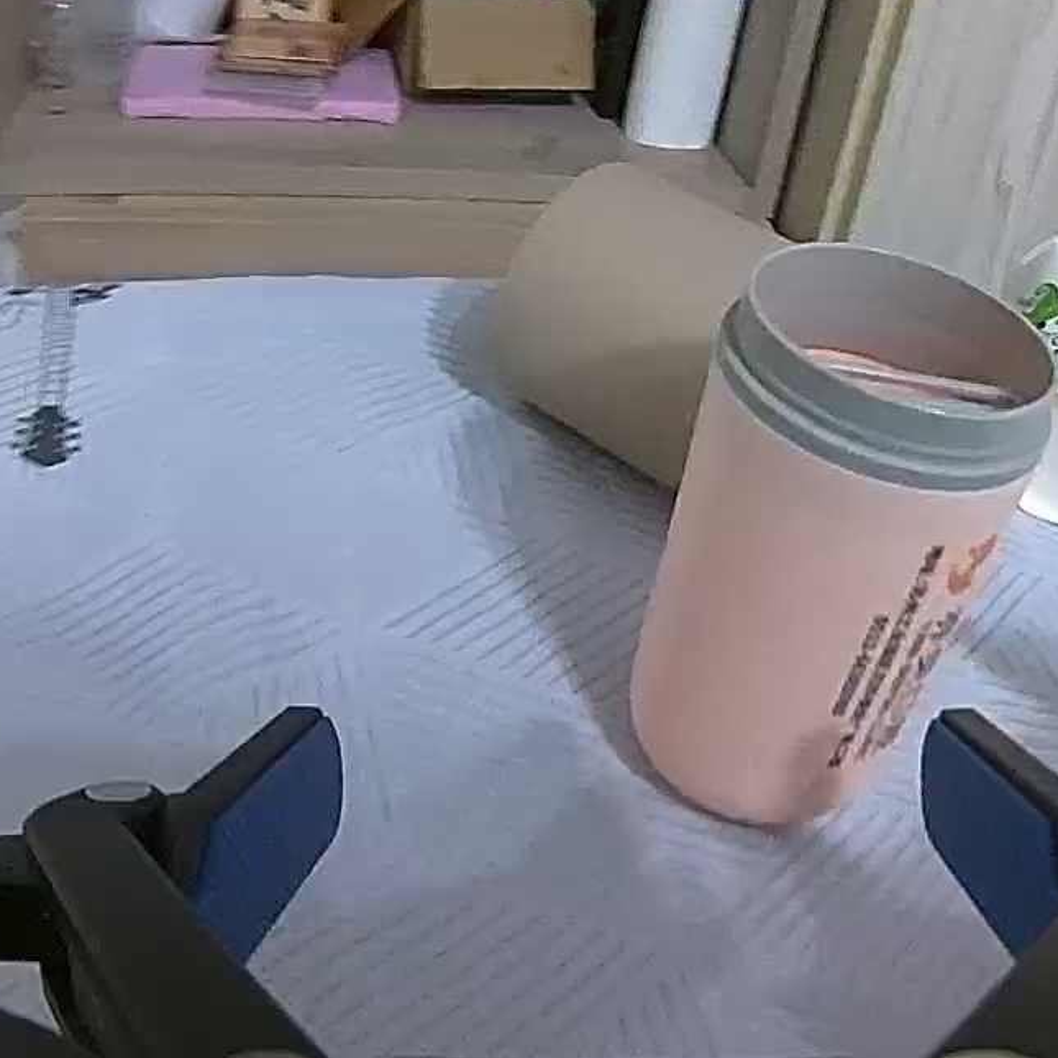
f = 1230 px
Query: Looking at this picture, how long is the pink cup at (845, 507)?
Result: Approximately 4.6 inches.
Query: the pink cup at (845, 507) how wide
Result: Best guess: 2.2 inches.
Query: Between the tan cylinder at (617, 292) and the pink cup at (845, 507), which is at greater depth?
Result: The farther one is the tan cylinder.
